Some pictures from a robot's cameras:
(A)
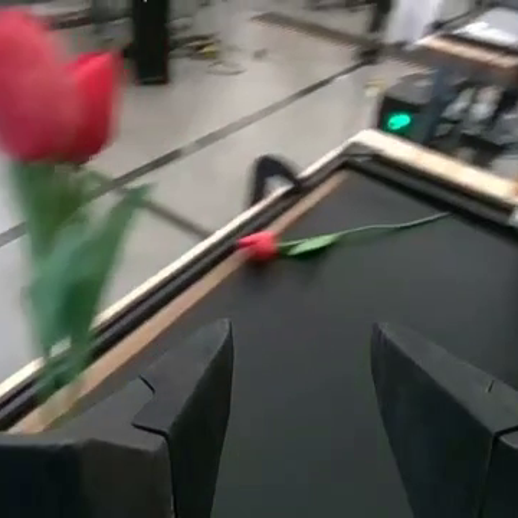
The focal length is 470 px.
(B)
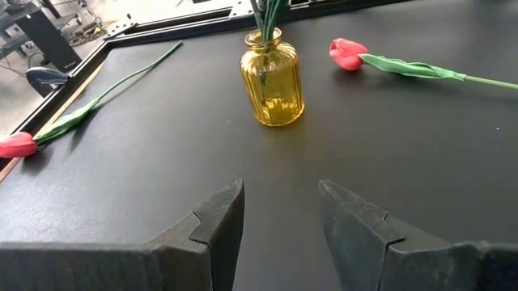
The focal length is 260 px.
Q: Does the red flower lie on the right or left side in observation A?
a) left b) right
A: a
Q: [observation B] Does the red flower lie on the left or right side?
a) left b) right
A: b
